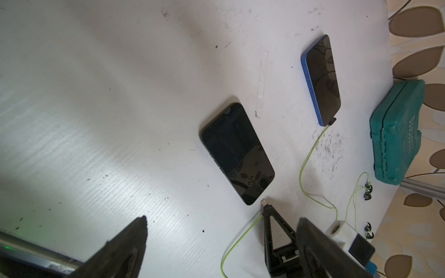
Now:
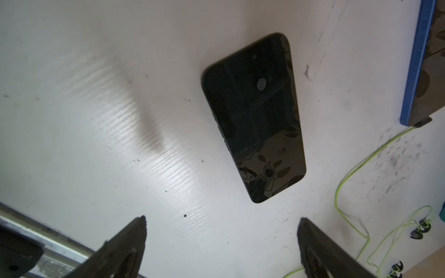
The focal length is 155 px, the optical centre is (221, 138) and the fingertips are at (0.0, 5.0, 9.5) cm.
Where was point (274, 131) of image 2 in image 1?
[246, 150]
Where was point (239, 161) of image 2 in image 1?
[231, 179]
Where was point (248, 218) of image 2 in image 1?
[247, 219]
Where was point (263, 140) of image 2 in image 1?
[241, 159]
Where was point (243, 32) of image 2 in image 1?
[217, 106]
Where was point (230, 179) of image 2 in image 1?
[228, 193]
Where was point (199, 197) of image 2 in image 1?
[210, 213]
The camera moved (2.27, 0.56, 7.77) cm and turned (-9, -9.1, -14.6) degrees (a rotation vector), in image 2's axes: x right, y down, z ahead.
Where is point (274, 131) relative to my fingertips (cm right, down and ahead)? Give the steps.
In image 1: (246, 150)
Lens distortion: small
Corrected for the turn = (246, 150) rotated by (9, 9.1, 14.6) degrees = (271, 135)
Shift in y = 135 - 131 = 4 px, too small to triangulate
Estimated depth ≈ 14.4 cm
Right of the camera = (x - centre x) * depth / focal length = (274 - 221) * 14.4 / 155 = 4.9 cm
Down from the camera = (y - centre y) * depth / focal length = (131 - 138) * 14.4 / 155 = -0.7 cm
From the fingertips = (right, down, depth) - fingertips = (4.9, -0.7, 14.4) - (0.0, 5.0, 9.5) = (4.9, -5.7, 4.9) cm
Between the fingers? no
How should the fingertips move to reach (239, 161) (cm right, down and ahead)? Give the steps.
In image 1: (231, 179)
Lens distortion: small
Corrected for the turn = (231, 179) rotated by (9, 9.1, 14.6) degrees = (248, 159)
Shift in x = 248 - 239 = 9 px, too small to triangulate
Estimated depth ≈ 14.7 cm
Right of the camera = (x - centre x) * depth / focal length = (239 - 221) * 14.7 / 155 = 1.7 cm
Down from the camera = (y - centre y) * depth / focal length = (161 - 138) * 14.7 / 155 = 2.2 cm
From the fingertips = (right, down, depth) - fingertips = (1.7, 2.2, 14.7) - (0.0, 5.0, 9.5) = (1.7, -2.8, 5.2) cm
Between the fingers? no
